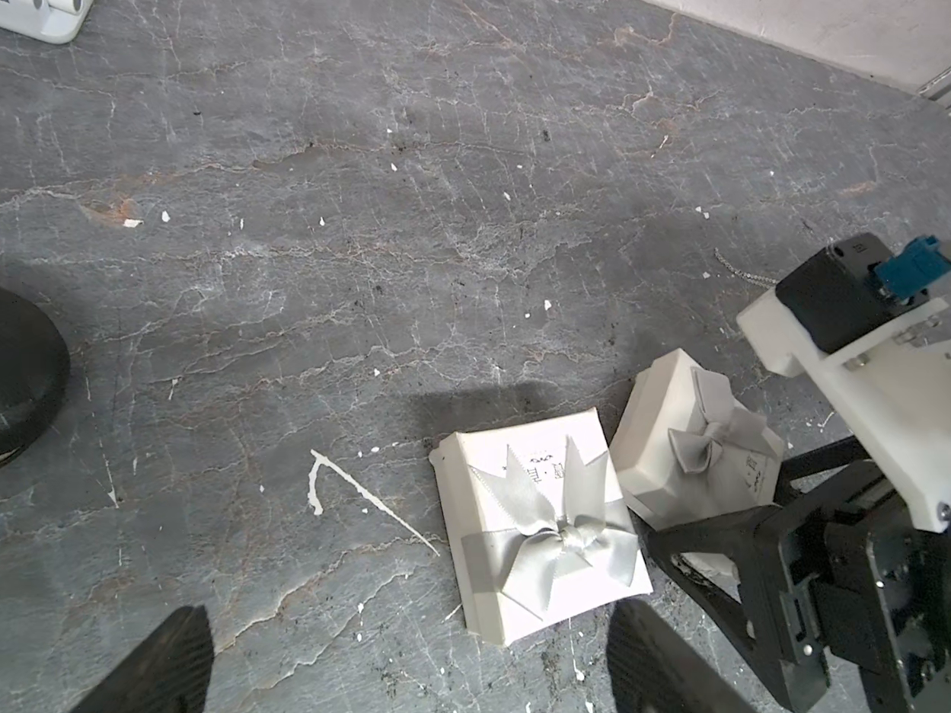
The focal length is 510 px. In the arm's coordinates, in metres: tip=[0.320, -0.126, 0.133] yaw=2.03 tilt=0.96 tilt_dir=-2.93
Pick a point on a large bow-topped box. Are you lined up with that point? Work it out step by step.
Large bow-topped box: at (541, 530)
Where the gripper would land if lowered straight down: (309, 625)
Offset right in the picture ≈ 0.082 m
Offset up in the picture ≈ 0.031 m
Picture right, in the arm's axes = (cos(yaw), sin(yaw)) = (cos(2.03), sin(2.03)) = (-0.443, 0.896)
Picture up, in the arm's axes = (-sin(yaw), cos(yaw)) = (-0.896, -0.443)
Move = offset right × picture right + offset up × picture up = 0.082 × (-0.443, 0.896) + 0.031 × (-0.896, -0.443) = (-0.064, 0.060) m
Target = tip + move = (0.320, -0.126) + (-0.064, 0.060) = (0.256, -0.066) m
Length of the move = √((-0.064)² + 0.060²) = 0.088 m
Lined up (within 0.02 m)? 0.088 ≥ 0.02, so no
